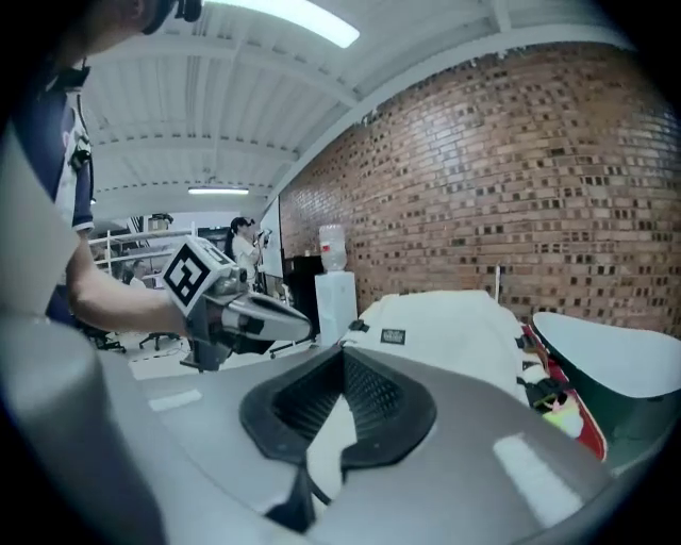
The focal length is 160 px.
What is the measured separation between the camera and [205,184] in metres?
2.449

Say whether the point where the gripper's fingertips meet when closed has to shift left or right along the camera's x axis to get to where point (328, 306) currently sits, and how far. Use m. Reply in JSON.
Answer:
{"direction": "left", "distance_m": 0.152}

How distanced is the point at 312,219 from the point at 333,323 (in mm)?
1400

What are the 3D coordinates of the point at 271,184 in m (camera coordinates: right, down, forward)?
(-1.705, -1.917, 3.268)

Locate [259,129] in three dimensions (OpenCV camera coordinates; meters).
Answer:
(-1.164, -1.859, 1.595)

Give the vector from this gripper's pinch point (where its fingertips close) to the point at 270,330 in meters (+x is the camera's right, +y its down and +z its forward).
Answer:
(-0.074, 0.015, 0.052)

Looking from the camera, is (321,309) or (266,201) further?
(266,201)

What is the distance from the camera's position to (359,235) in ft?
5.023

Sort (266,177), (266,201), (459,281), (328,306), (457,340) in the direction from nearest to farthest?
(457,340) < (459,281) < (328,306) < (266,177) < (266,201)

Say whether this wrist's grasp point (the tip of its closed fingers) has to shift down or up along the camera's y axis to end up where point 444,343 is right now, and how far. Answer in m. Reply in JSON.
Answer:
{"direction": "down", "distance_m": 0.072}

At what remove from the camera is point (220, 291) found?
0.152m

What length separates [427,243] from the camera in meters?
1.058

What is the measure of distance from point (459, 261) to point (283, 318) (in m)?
1.094

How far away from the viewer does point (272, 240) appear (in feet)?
5.684

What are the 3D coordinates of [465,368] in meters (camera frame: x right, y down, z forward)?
(0.178, 0.150, 0.182)

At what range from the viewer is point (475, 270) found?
838 millimetres

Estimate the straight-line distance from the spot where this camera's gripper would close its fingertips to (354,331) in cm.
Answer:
25.3

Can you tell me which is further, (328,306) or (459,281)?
(328,306)

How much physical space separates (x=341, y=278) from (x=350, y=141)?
1427 mm

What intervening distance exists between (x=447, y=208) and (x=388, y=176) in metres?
0.556

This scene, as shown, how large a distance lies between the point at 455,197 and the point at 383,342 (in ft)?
3.444

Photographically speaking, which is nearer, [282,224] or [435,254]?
[435,254]

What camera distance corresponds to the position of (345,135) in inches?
57.94

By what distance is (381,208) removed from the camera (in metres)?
1.302

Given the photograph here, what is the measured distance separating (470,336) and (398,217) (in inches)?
44.28

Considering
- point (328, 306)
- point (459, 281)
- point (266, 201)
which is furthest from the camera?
point (266, 201)

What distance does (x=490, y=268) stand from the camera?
2.519 feet
